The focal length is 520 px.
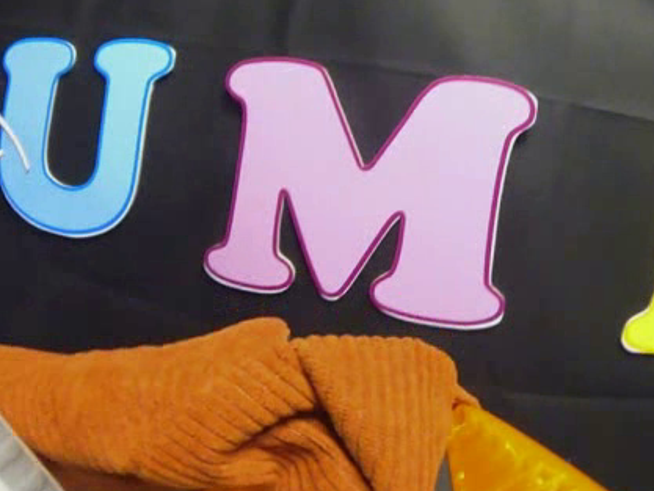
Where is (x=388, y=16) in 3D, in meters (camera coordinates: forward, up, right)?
(0.488, 0.280, 0.062)

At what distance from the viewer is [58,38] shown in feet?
1.94

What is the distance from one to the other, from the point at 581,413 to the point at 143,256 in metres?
0.57

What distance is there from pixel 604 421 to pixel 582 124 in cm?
39.8

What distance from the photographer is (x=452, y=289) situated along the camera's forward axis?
52.2 centimetres

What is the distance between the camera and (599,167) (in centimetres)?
46.1

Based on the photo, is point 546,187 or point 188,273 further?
point 188,273

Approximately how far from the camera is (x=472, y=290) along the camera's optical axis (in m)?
0.52

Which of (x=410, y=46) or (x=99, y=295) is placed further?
(x=99, y=295)

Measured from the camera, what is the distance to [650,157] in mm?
445

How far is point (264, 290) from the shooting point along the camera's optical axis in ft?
1.89

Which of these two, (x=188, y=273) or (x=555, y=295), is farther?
(x=188, y=273)

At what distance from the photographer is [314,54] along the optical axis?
1.689 feet

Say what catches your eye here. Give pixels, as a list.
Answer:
- jacket (265, 414)

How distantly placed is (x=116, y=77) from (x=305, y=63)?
10.28 inches

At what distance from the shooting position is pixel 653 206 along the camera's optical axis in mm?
453

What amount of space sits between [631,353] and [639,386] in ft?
0.18

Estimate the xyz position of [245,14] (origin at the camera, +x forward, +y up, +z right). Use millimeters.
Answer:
(526, 301, -104)
